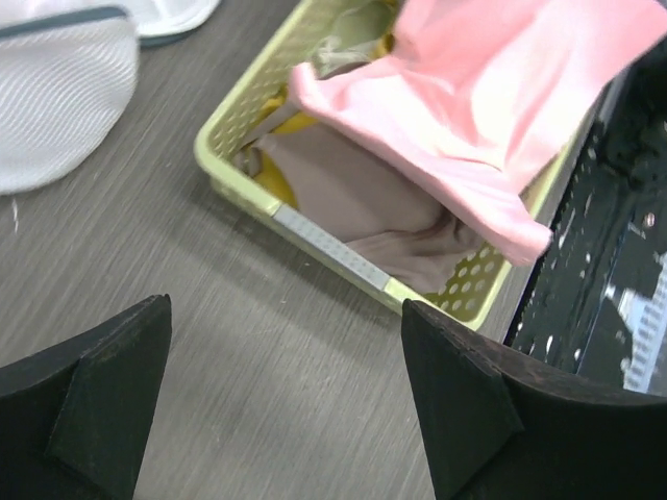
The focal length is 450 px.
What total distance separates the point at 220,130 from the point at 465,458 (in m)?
0.242

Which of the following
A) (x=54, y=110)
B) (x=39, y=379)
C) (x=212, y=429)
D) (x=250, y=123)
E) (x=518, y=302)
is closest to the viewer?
(x=39, y=379)

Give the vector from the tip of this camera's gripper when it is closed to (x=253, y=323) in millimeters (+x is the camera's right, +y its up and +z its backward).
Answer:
(-43, -36, -182)

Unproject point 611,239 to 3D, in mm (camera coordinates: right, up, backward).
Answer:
(249, 10, -427)

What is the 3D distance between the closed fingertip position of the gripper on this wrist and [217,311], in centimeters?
19.2

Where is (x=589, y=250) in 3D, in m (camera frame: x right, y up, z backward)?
(0.226, -0.001, -0.419)

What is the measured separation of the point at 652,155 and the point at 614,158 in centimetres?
4.2

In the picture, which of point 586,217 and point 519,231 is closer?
point 519,231

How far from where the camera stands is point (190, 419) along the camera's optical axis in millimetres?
306

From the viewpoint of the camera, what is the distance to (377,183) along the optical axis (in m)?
0.309

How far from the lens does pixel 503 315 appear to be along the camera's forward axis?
386 millimetres

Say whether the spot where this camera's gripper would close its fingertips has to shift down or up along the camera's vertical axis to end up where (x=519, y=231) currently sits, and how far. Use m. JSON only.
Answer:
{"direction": "up", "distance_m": 0.028}

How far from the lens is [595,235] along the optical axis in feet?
1.391

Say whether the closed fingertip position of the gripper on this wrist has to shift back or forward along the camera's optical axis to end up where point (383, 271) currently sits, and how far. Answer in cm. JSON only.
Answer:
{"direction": "forward", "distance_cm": 12.6}

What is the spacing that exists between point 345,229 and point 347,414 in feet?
0.459

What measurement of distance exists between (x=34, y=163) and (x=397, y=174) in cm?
23.9

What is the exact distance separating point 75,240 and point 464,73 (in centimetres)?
30.2

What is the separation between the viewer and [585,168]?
1.439 feet

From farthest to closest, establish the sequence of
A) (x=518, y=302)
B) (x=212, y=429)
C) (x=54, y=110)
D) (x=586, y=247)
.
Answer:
(x=586, y=247)
(x=518, y=302)
(x=212, y=429)
(x=54, y=110)

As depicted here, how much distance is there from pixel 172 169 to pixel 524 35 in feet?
0.895

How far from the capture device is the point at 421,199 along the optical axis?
31.8 centimetres

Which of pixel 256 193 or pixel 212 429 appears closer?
pixel 256 193

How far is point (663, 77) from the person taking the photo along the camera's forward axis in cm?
43.6

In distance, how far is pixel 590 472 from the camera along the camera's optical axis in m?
0.061

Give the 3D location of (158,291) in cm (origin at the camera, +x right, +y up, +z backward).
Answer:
(-12.7, -3.0, -31.8)

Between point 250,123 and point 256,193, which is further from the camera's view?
point 250,123

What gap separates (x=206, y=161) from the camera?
0.855 feet
